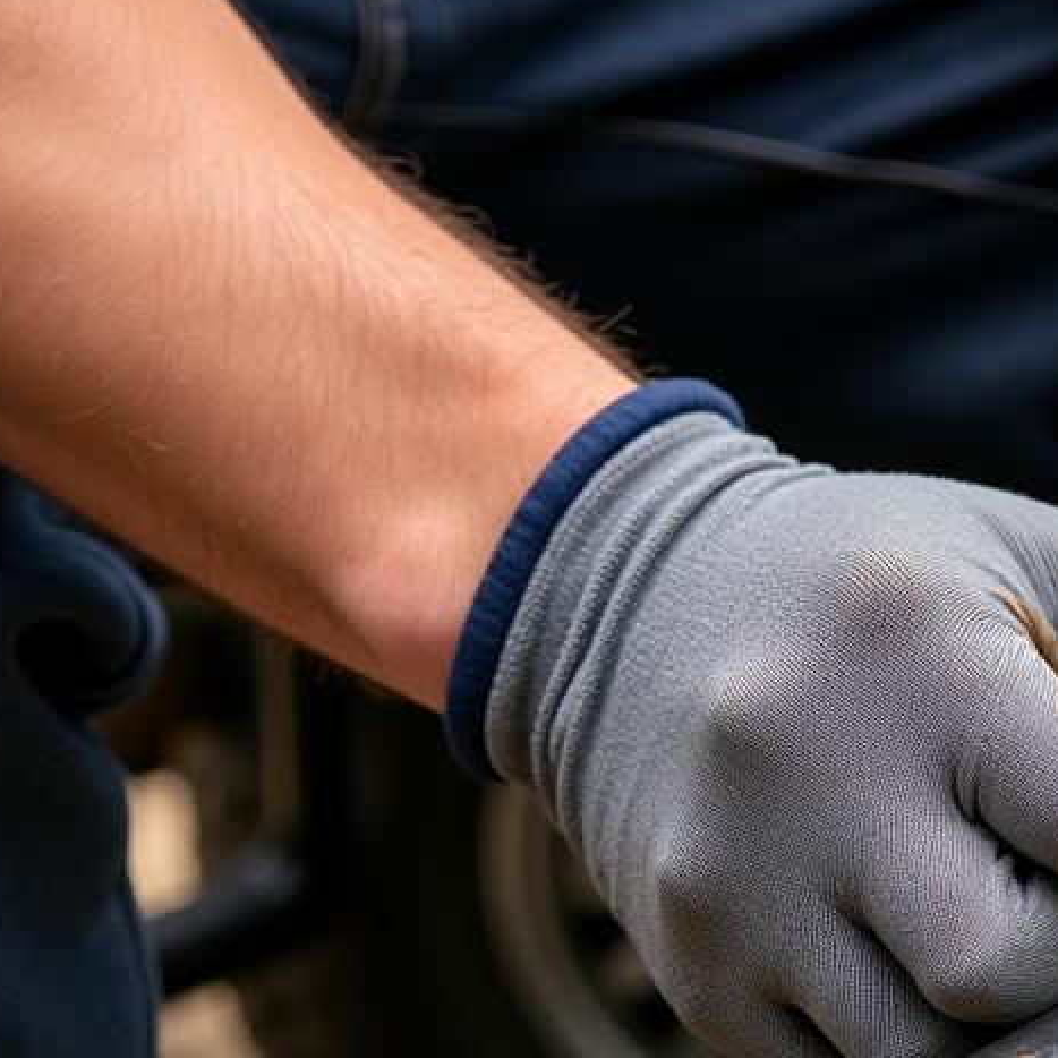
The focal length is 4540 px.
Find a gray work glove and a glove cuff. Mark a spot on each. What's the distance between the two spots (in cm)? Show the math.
Gray work glove: at (871, 753), depth ≈ 89.4 cm
Glove cuff: at (535, 538), depth ≈ 93.2 cm
Offset across the image ≈ 8.3 cm
Depth offset = 93.2 - 89.4 = 3.8 cm
Distance = √(offset across the image² + depth offset²) = √(8.3² + 3.8²) = 9.1 cm
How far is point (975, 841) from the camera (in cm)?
89.6
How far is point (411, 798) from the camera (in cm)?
157.8
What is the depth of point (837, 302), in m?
1.227
